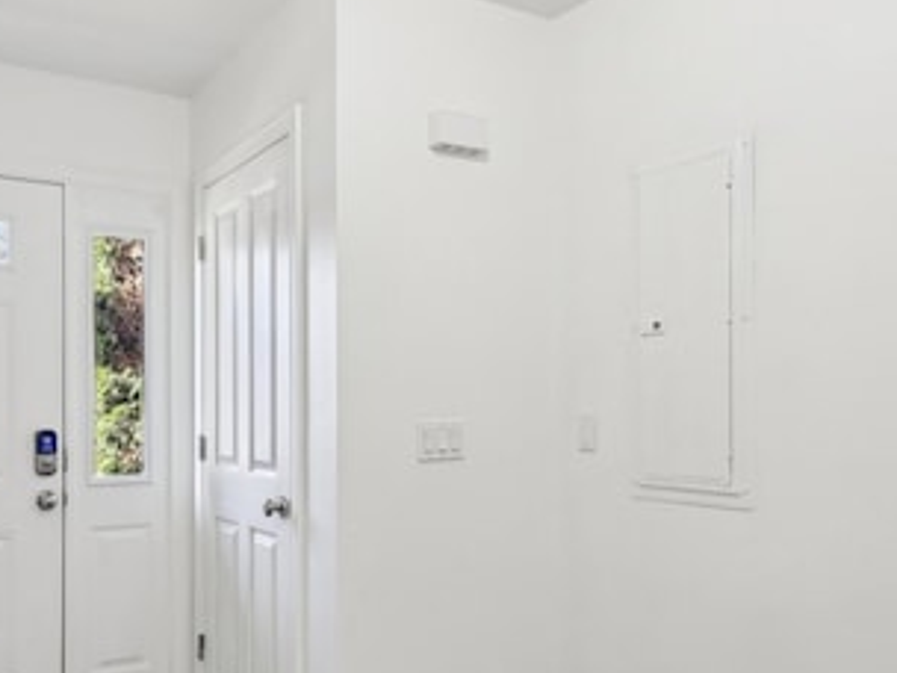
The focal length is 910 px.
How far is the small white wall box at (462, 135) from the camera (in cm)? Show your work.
Endpoints: (428, 136), (490, 136)
Physical size ≈ 18.3 cm
Size in pixels = 490 - 428 = 62 px
Depth = focal length * physical size / size in pixels = 910 * 18.3 / 62 = 268.6 cm
